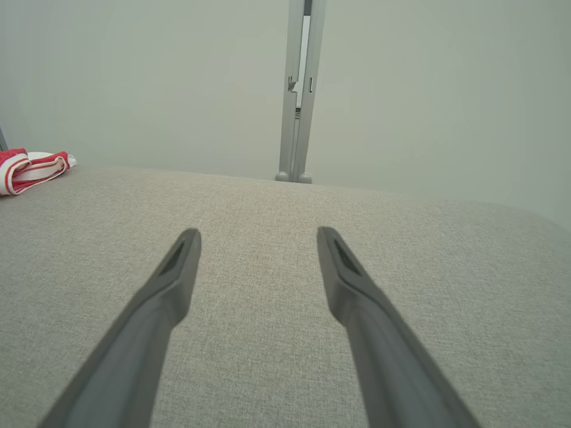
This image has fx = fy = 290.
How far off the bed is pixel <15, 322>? 0 mm
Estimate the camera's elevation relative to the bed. 209 mm
